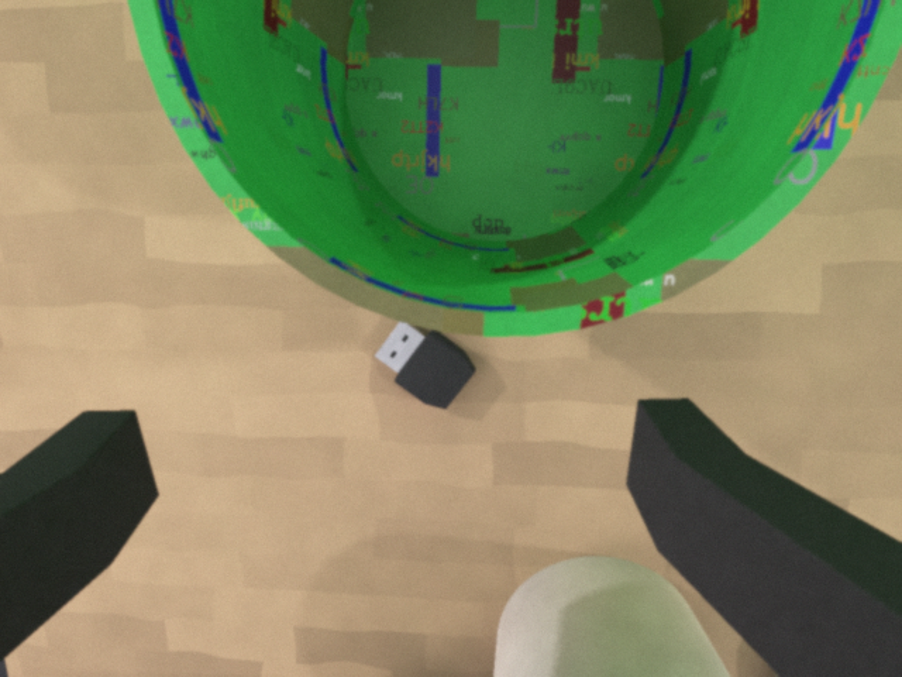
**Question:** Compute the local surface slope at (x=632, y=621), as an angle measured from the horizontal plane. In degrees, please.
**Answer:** 88

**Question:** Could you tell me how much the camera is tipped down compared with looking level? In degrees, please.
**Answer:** 77

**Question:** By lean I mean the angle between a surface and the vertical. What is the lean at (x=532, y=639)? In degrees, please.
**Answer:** 2

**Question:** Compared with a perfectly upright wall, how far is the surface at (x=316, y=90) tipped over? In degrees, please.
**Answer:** 6

